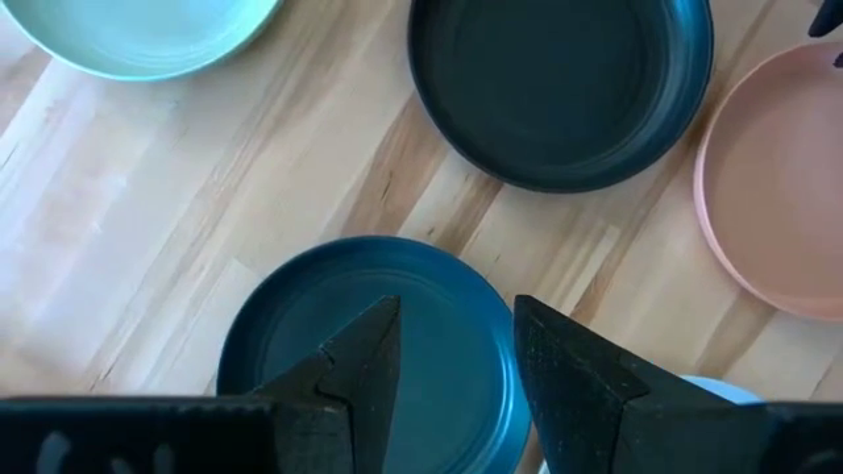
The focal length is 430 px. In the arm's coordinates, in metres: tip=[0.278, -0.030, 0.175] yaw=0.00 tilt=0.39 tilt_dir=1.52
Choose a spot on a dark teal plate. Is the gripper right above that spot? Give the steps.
Dark teal plate: pixel (461, 419)
Spot straight below the gripper: (436, 282)
Error right in the image ≈ 0.017 m
Error up in the image ≈ -0.093 m
Image right, in the arm's axes = (cos(yaw), sin(yaw)) = (cos(0.00), sin(0.00)) = (1.000, 0.000)
Image up, in the arm's axes = (-sin(yaw), cos(yaw)) = (0.000, 1.000)
Move = error right * image right + error up * image up = 0.017 * (1.000, 0.000) + (-0.093) * (0.000, 1.000) = (0.017, -0.093) m
New position = tip + move = (0.278, -0.030) + (0.017, -0.093) = (0.295, -0.123) m
Distance to move = sqrt(0.017^2 + (-0.093)^2) = 0.095 m
Lined up (within 0.02 m)? 0.095 >= 0.02, so no
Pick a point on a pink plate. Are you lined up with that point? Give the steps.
Pink plate: pixel (768, 177)
Spot straight below the gripper: (436, 282)
Error right in the image ≈ 0.239 m
Error up in the image ≈ 0.072 m
Image right, in the arm's axes = (cos(yaw), sin(yaw)) = (cos(0.00), sin(0.00)) = (1.000, 0.000)
Image up, in the arm's axes = (-sin(yaw), cos(yaw)) = (0.000, 1.000)
Move = error right * image right + error up * image up = 0.239 * (1.000, 0.000) + 0.072 * (0.000, 1.000) = (0.239, 0.072) m
New position = tip + move = (0.278, -0.030) + (0.239, 0.072) = (0.517, 0.042) m
Distance to move = sqrt(0.239^2 + 0.072^2) = 0.250 m
Lined up (within 0.02 m)? 0.250 >= 0.02, so no
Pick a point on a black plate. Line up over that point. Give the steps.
Black plate: pixel (563, 80)
Spot straight below the gripper: (436, 282)
Error right in the image ≈ 0.089 m
Error up in the image ≈ 0.137 m
Image right, in the arm's axes = (cos(yaw), sin(yaw)) = (cos(0.00), sin(0.00)) = (1.000, 0.000)
Image up, in the arm's axes = (-sin(yaw), cos(yaw)) = (0.000, 1.000)
Move = error right * image right + error up * image up = 0.089 * (1.000, 0.000) + 0.137 * (0.000, 1.000) = (0.089, 0.137) m
New position = tip + move = (0.278, -0.030) + (0.089, 0.137) = (0.367, 0.107) m
Distance to move = sqrt(0.089^2 + 0.137^2) = 0.163 m
Already lined up (within 0.02 m)? 0.163 >= 0.02, so no
